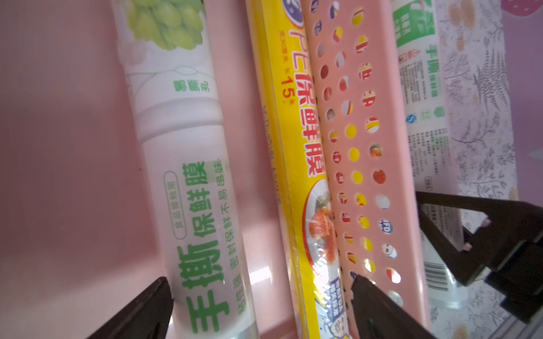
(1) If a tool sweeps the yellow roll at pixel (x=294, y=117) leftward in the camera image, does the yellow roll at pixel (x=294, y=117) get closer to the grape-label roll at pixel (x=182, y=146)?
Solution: Yes.
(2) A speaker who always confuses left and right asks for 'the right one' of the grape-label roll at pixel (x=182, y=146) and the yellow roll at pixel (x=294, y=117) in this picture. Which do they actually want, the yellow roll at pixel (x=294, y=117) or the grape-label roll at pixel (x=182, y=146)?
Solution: The grape-label roll.
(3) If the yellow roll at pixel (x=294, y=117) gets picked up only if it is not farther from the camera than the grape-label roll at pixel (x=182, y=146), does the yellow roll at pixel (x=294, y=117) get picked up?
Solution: No.
